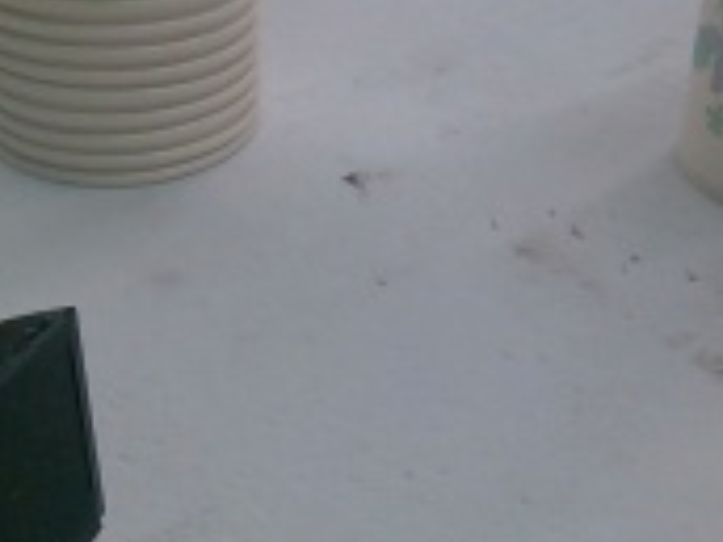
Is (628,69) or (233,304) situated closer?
(233,304)

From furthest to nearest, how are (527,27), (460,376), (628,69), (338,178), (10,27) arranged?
(527,27), (628,69), (338,178), (10,27), (460,376)

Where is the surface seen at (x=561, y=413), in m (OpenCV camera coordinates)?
(0.039, 0.028, 0.174)

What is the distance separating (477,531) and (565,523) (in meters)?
0.02

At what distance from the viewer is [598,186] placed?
0.802 ft

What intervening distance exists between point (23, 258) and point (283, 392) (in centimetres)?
7.1

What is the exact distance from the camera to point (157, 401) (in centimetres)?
17.2

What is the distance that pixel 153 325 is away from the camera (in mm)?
190

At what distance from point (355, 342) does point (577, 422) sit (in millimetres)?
48

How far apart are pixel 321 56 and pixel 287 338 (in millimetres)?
140

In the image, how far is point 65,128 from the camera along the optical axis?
0.735 ft

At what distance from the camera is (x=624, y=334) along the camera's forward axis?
0.20 m

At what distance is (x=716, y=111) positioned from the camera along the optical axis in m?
0.23

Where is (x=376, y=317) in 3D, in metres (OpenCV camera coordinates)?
(0.003, 0.010, 0.195)

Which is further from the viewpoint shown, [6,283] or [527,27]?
[527,27]

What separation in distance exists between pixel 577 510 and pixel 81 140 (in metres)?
0.14

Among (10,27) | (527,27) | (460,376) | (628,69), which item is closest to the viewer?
(460,376)

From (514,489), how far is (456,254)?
0.234ft

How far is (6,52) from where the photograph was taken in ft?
0.72

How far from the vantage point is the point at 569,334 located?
0.19 metres

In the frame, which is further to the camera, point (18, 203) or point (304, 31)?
point (304, 31)

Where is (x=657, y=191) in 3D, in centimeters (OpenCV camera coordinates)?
(8.1, -2.2, 24.5)

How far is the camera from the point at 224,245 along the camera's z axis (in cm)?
21.4
